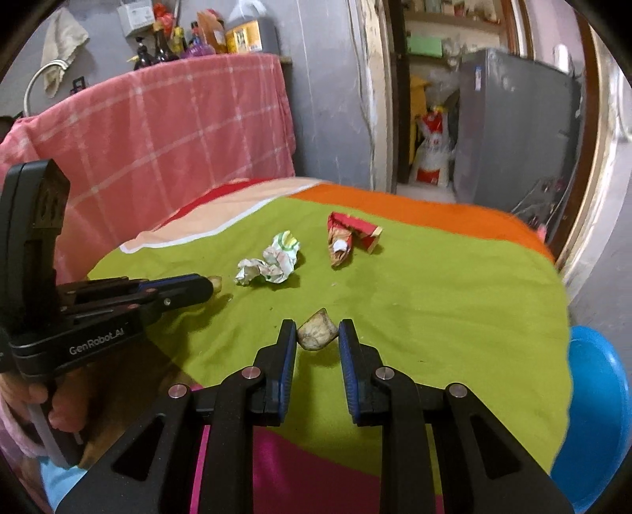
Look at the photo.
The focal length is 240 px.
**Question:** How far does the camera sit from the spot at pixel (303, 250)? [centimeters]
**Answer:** 21.8

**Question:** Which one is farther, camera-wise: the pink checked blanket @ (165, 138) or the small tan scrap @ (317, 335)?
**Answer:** pink checked blanket

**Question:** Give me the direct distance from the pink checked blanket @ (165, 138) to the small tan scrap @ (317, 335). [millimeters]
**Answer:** 356

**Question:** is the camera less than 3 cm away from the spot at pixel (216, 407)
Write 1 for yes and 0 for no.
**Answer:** 0

